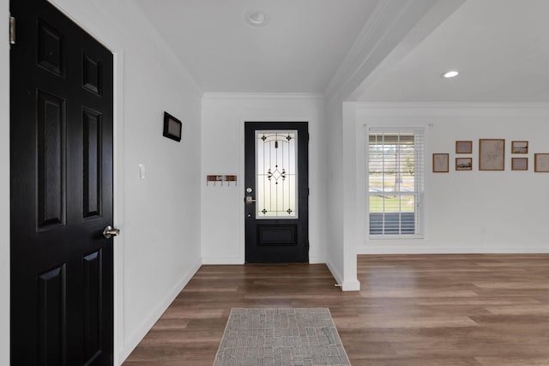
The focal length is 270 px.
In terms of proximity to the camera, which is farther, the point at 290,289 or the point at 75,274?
the point at 290,289

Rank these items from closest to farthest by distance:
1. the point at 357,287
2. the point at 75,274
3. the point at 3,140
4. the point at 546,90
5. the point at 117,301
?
the point at 3,140 → the point at 75,274 → the point at 117,301 → the point at 357,287 → the point at 546,90

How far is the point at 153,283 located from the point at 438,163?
4.50m

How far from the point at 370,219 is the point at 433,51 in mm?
2679

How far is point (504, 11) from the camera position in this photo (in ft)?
6.65

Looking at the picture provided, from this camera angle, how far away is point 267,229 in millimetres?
4027

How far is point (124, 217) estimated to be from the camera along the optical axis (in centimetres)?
188

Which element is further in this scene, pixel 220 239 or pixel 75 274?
pixel 220 239

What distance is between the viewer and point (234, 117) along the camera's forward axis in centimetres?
400

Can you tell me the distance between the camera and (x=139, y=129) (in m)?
2.11

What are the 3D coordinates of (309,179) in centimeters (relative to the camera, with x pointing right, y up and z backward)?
(51, 5, -402)

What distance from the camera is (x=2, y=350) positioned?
1020mm

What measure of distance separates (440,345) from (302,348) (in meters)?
1.05

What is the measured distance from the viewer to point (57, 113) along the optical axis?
4.22ft

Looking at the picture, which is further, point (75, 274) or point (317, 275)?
point (317, 275)

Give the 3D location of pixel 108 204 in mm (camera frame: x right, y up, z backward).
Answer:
(-1044, -135, -1707)

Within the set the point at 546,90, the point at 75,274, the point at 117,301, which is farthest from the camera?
the point at 546,90

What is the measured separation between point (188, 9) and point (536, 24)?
276cm

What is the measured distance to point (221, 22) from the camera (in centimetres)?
213

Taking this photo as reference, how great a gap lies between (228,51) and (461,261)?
4.36m

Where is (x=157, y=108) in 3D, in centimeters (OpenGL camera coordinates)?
(-106, 68, -246)

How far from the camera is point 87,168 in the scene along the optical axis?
1.52 m

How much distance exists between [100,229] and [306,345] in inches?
65.3
